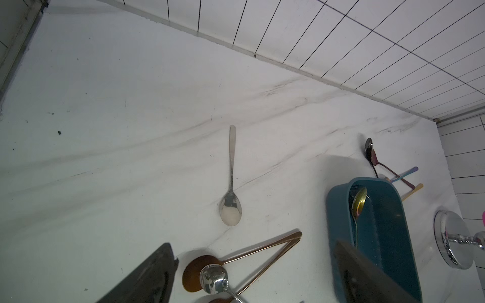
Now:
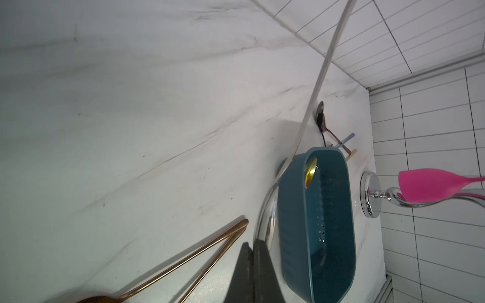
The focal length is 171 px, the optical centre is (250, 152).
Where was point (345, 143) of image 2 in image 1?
[406, 177]
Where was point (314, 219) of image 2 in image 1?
[368, 248]
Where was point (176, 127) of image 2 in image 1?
[253, 161]
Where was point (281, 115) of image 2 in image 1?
[329, 151]
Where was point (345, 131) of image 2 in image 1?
[405, 164]
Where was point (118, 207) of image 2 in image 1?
[223, 207]
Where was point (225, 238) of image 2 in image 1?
[284, 243]
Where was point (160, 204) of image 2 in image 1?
[243, 209]
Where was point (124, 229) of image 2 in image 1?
[225, 220]
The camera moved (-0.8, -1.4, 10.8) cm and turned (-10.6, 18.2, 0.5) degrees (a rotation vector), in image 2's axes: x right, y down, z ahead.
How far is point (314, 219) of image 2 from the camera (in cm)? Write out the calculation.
In image 1: (368, 248)
Lens distortion: small, but non-square pixels can throw off triangulation
Depth: about 36.4 cm
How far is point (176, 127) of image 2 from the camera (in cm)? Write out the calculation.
In image 1: (253, 161)
Lens distortion: small
Corrected for the turn = (253, 161) rotated by (10.6, -18.2, -0.5) degrees = (197, 129)
Shift in x = 197 - 176 = 21 px
Pixels from centre = 197 - 250 = -53 px
Depth = (focal length * move right - pixels from centre * move ahead) / shift = (171 * (-0.8) - (-53) * 10.8) / 21 = (-136.8 - (-572.4)) / 21 = 435.6 / 21 = 20.7 cm
